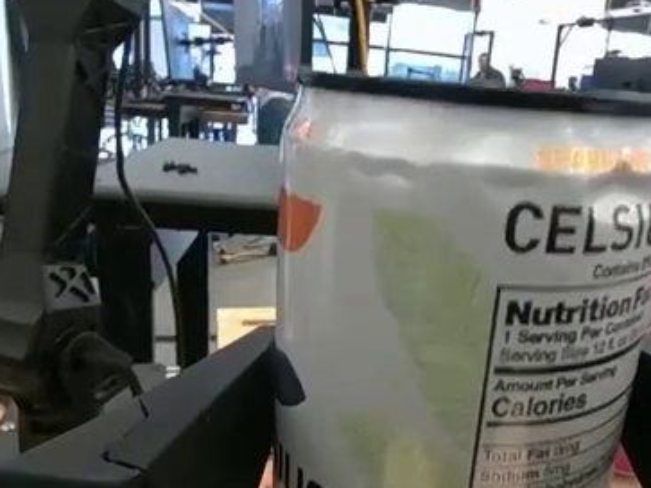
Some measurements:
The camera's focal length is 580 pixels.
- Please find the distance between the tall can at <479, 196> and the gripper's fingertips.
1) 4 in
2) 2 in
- 2
